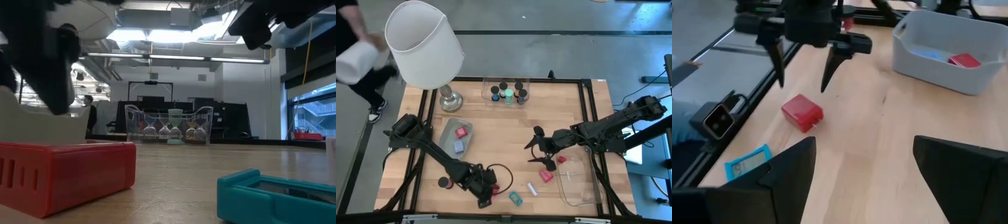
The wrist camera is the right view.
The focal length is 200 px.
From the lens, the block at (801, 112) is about 33.2 cm away.
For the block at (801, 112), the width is 6.1 cm.
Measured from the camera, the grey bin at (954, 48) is 45.9 cm away.
